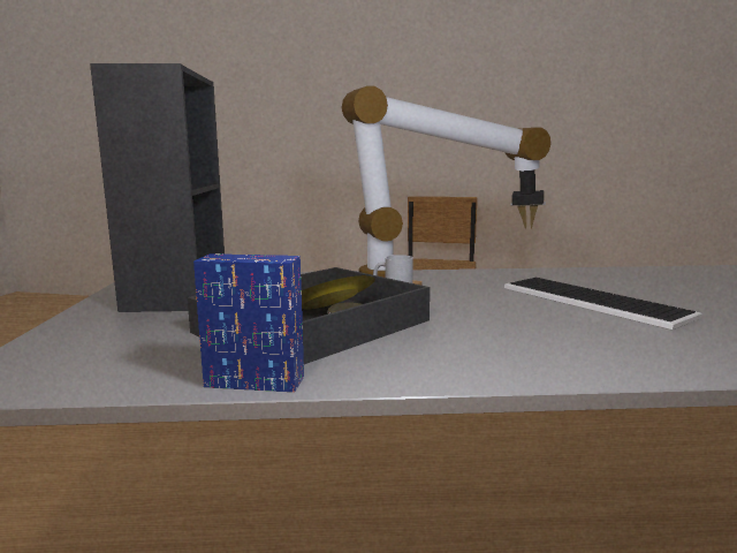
Estimate the camera's range to the plate seen at x=334, y=292.
[1] 44.1 in
[2] 21.5 in
[3] 90.3 in
[4] 185.1 in
Answer:
1
depth of the keyboard seen at x=607, y=303
[1] 49.0 in
[2] 74.6 in
[3] 32.2 in
[4] 21.2 in
Answer:
1
which is nearer, the point at x=279, y=487 or the box seen at x=250, y=322
[1] the point at x=279, y=487
[2] the box seen at x=250, y=322
Answer:
2
Report the depth value at the point at x=230, y=316.
[1] 32.0 in
[2] 22.7 in
Answer:
1
Say which is more distant from the camera: the point at x=731, y=514 or the point at x=162, y=252.
[1] the point at x=162, y=252
[2] the point at x=731, y=514
Answer:
2
Guess how far the point at x=355, y=464 is from the lens.
[1] 78.4 in
[2] 52.0 in
Answer:
1
